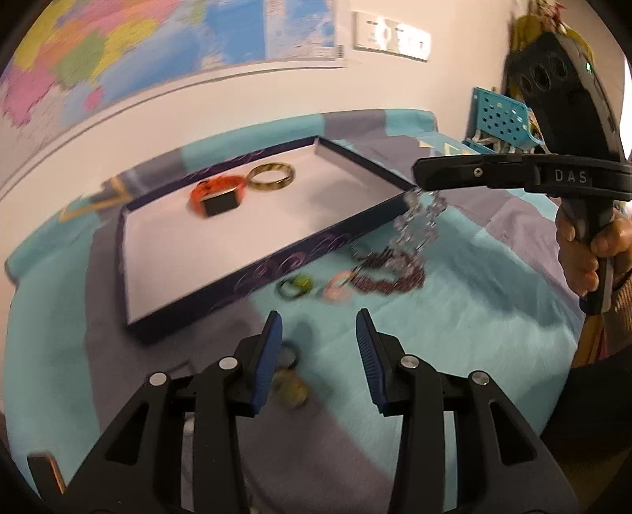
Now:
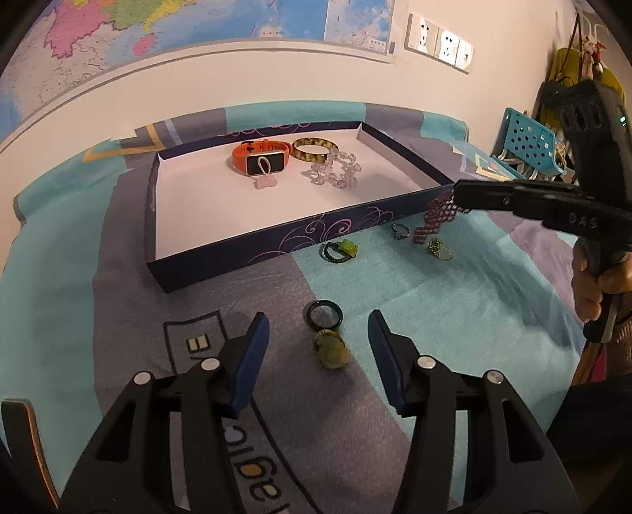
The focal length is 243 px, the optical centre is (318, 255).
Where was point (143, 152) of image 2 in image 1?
[112, 204]
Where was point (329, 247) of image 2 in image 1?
[283, 285]
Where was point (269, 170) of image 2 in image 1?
[225, 209]
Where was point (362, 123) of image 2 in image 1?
[317, 138]
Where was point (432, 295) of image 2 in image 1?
[396, 316]
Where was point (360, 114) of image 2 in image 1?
[318, 127]
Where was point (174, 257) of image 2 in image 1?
[142, 320]
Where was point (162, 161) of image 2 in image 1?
[128, 215]
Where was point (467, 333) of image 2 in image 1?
[438, 350]
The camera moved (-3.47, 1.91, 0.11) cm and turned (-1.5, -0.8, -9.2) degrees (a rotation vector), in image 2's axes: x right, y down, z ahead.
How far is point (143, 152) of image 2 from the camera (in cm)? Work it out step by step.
Same point in image 1: (112, 204)
Lens distortion: too large to triangulate
Estimated depth ≈ 26.7 cm
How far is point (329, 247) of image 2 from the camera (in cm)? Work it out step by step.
Same point in image 1: (283, 285)
Lens distortion: small
Corrected for the turn = (283, 285) rotated by (1.5, 0.8, 9.2) degrees = (283, 273)
Disparity in x = 283 − 329 = -46 px
Pixels from centre = 283 − 318 = -35 px
Depth = (focal length × move right − pixels from centre × move ahead) ÷ disparity = (243 × (-3.47) − (-35) × 0.11) ÷ (-46) = (-843.21 − (-3.85)) ÷ (-46) = -839.36 ÷ (-46) = 18.2 cm
